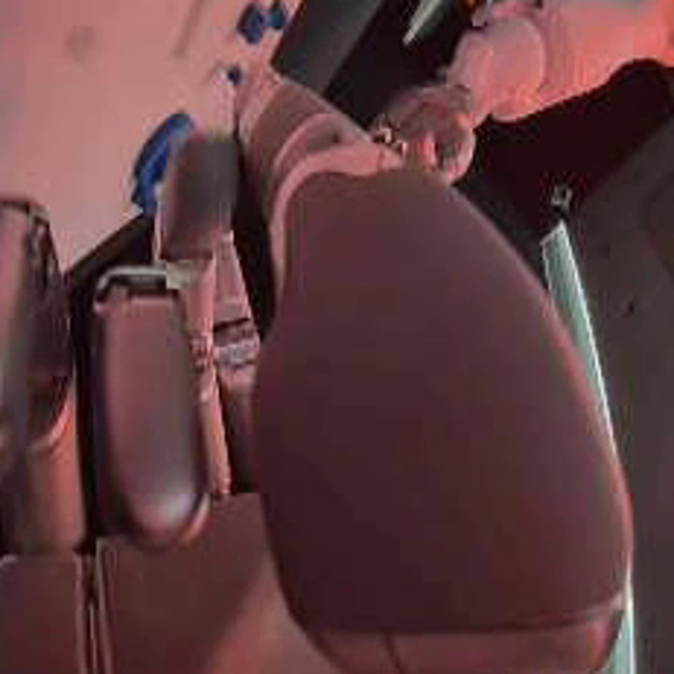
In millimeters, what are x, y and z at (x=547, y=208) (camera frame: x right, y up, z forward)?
(1664, 749, 2781)

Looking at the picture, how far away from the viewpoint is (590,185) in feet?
8.245

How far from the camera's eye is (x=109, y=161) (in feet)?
0.748

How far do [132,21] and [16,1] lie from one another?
0.244 feet

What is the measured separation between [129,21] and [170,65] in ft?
0.208

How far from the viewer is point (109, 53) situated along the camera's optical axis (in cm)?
15.5

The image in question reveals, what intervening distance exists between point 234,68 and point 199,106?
0.045m

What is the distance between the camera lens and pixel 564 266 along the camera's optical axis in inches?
102.34

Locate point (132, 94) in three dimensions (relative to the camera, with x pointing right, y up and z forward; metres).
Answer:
(-0.126, 0.117, 0.200)

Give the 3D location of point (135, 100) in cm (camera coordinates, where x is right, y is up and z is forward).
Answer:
(-12.7, 11.7, 20.6)

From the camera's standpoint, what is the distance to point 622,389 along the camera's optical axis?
5.991ft

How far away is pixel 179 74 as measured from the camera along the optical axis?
0.230 meters

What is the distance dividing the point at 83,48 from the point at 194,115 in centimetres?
16.6

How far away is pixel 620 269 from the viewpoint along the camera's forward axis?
6.950 ft

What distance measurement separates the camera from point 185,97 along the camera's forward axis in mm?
262

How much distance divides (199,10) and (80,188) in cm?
12.4

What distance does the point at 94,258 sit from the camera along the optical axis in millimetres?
318
